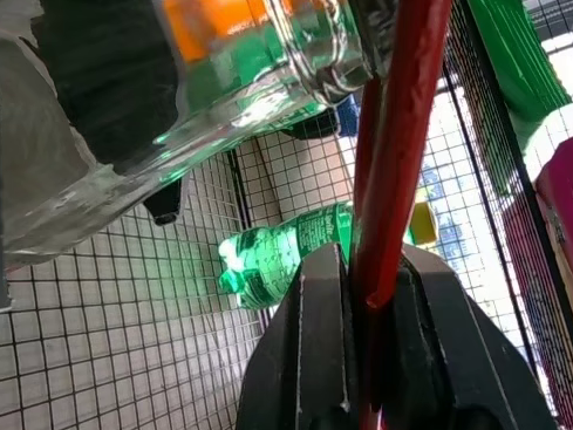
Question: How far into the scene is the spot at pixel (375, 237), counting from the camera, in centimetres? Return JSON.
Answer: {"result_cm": 6.6}

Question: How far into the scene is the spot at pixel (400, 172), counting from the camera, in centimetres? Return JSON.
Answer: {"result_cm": 6.0}

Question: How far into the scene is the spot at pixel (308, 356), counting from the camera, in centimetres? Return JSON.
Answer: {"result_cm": 6.4}

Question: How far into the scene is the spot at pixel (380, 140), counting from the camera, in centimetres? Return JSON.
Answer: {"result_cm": 5.9}

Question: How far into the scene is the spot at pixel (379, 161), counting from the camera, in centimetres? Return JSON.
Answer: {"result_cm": 6.0}

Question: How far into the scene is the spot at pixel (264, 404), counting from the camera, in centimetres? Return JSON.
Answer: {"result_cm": 6.2}

